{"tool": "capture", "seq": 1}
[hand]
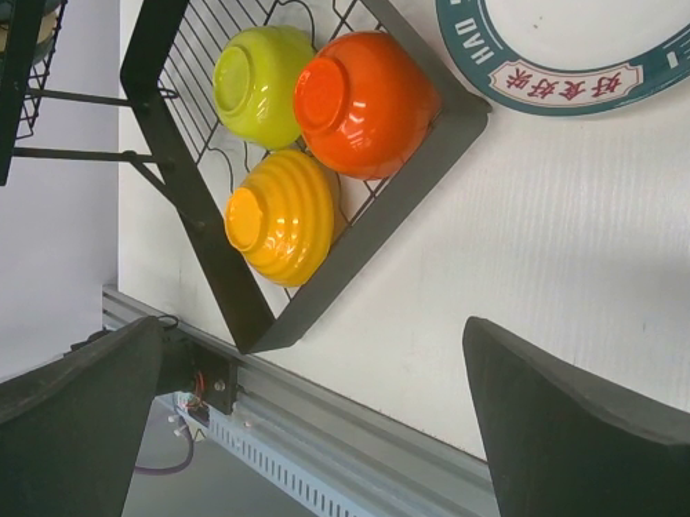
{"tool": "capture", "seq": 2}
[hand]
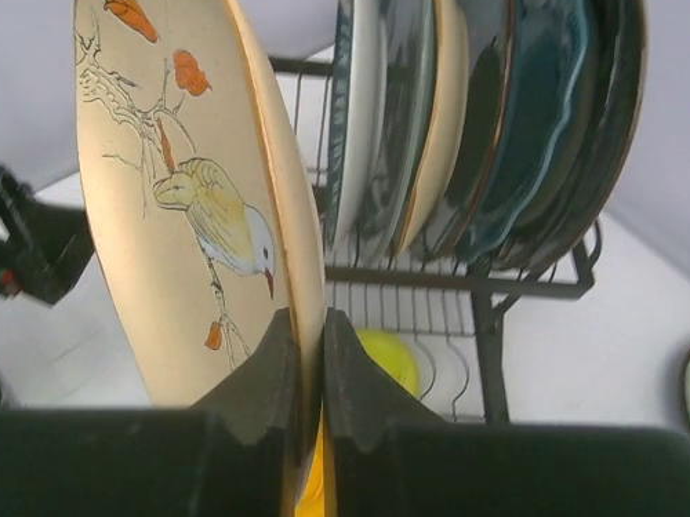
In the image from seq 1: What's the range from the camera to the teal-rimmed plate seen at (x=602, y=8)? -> 31.0 cm
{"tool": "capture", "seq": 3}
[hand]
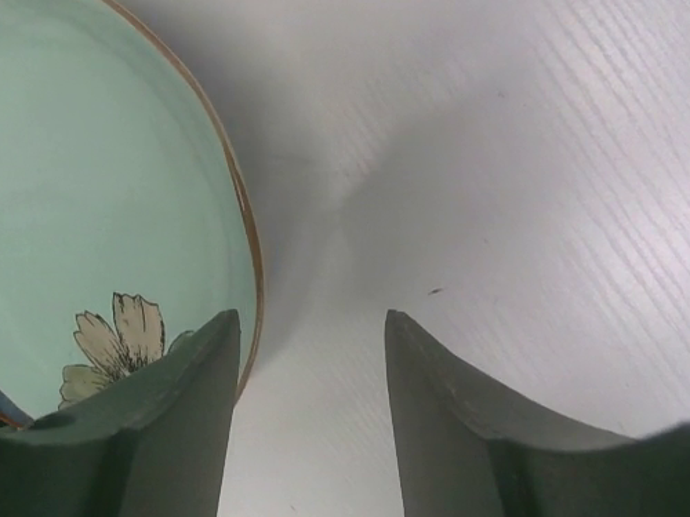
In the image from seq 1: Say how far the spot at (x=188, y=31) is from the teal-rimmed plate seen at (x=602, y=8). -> 49.1 cm
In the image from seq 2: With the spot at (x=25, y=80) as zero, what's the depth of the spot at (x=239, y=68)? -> -45.7 cm
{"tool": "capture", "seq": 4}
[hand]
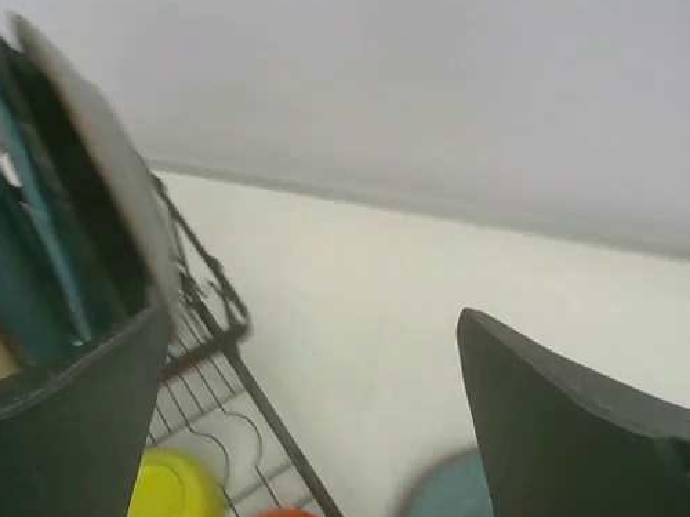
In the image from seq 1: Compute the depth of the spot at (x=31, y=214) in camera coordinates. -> 80.4 cm
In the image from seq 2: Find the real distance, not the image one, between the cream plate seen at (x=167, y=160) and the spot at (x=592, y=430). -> 19.1 cm
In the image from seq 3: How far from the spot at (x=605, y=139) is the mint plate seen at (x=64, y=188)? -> 21.4 cm
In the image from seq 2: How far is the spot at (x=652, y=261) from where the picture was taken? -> 71.8 cm
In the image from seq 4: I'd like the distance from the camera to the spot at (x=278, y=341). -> 61.2 cm
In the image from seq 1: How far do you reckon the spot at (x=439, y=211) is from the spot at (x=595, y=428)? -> 33.4 cm
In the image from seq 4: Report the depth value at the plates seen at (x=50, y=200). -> 22.3 cm
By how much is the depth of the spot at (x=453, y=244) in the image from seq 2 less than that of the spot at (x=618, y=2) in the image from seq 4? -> 17.8 cm
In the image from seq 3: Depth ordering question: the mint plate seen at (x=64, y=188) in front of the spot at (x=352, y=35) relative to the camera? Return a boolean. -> False
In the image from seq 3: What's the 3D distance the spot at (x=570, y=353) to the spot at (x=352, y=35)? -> 14.1 cm
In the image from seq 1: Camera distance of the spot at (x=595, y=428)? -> 8.1 cm
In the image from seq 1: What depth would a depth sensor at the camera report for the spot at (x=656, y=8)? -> 29.1 cm
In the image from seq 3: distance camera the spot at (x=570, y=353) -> 20.4 cm
